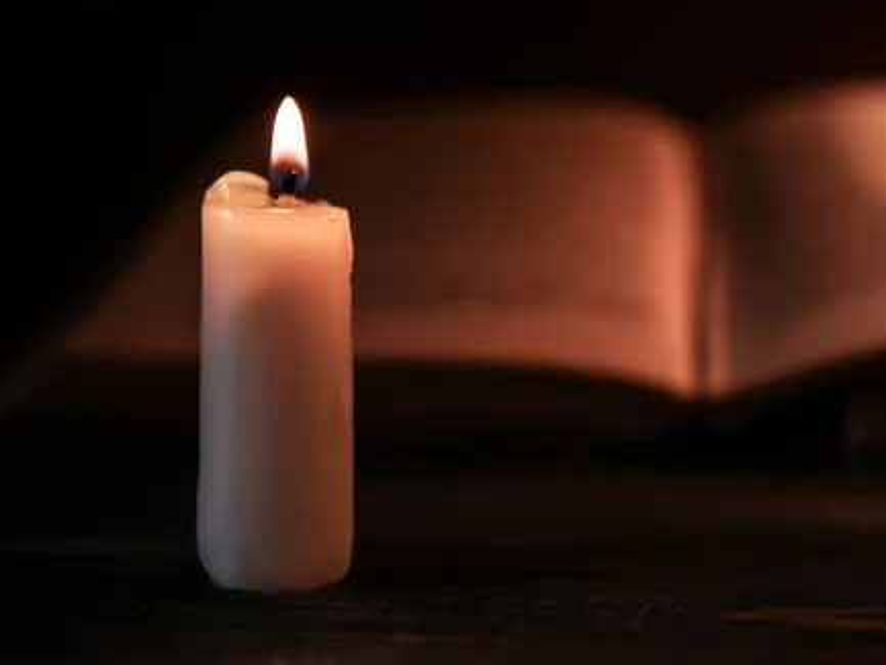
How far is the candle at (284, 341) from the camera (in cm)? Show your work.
Endpoints: (284, 98), (284, 590)
Real size ~ 7.4 cm
Apparent size = 590 - 98 = 492 px
Focal length ~ 3430 px
Distance from the camera = focal length * real size / apparent size = 3430 * 7.4 / 492 = 51.6 cm
